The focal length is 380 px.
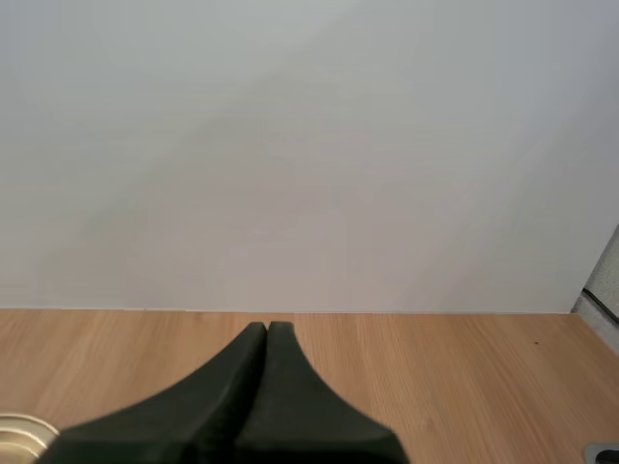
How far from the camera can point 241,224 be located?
0.445 m

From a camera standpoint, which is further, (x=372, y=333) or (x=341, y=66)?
(x=372, y=333)

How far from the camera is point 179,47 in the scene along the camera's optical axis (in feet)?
1.126

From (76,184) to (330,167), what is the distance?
0.914 ft

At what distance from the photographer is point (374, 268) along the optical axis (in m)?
0.487

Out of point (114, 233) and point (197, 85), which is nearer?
point (197, 85)

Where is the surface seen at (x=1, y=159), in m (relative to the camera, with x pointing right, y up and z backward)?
(-0.324, 0.080, -0.387)

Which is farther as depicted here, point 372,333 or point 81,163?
point 372,333

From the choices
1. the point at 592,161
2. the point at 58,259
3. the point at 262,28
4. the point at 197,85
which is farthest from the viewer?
the point at 58,259

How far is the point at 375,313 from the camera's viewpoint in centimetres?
52.4

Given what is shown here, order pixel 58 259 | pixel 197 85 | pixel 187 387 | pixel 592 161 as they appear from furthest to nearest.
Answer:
pixel 58 259 → pixel 592 161 → pixel 197 85 → pixel 187 387

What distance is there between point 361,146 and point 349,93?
0.057m

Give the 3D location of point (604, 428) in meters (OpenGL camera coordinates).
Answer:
(0.307, -0.203, -0.391)

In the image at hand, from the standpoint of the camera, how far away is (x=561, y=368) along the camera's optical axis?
455mm

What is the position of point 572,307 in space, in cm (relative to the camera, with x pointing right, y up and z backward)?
(37.8, -10.5, -53.9)

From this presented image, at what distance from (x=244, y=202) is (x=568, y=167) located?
37.4 centimetres

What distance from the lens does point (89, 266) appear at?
467mm

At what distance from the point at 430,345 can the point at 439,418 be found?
101 millimetres

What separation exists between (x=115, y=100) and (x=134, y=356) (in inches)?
11.37

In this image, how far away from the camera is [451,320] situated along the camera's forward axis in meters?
0.519

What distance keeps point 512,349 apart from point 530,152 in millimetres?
248

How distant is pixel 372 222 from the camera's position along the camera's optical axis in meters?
0.452

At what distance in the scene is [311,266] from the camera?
0.482 m
